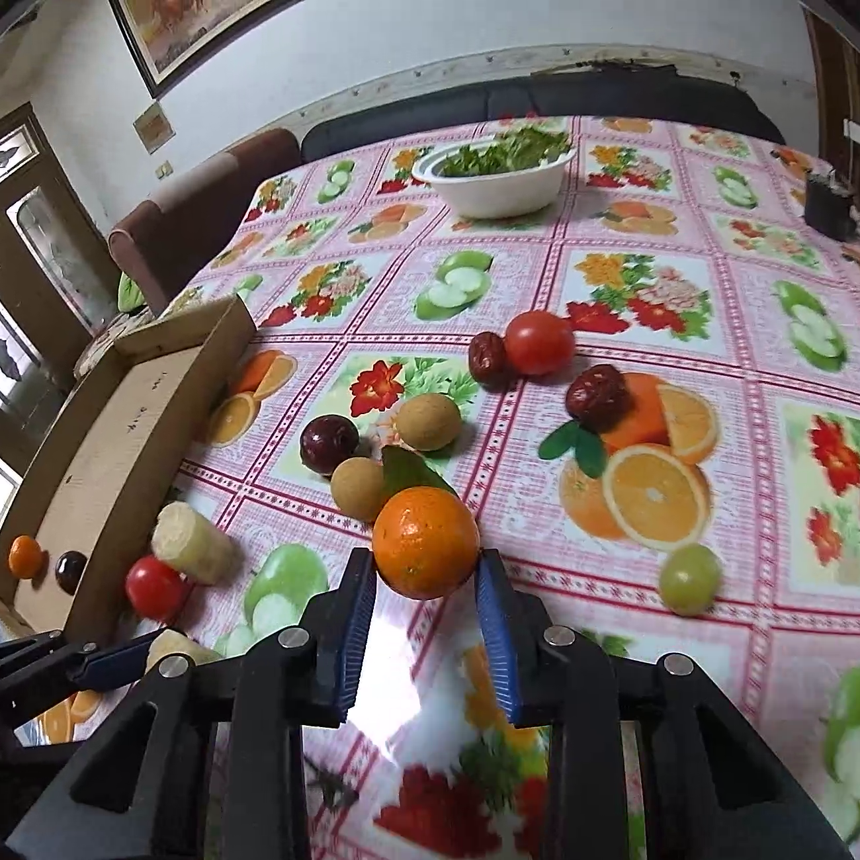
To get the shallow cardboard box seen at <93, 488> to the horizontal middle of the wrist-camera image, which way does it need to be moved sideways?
right
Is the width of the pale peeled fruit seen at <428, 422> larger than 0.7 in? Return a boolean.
true
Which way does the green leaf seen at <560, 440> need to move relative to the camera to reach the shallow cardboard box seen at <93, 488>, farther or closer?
farther
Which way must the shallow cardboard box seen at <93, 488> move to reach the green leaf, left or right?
right
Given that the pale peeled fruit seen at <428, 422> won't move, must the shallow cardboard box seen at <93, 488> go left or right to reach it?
right
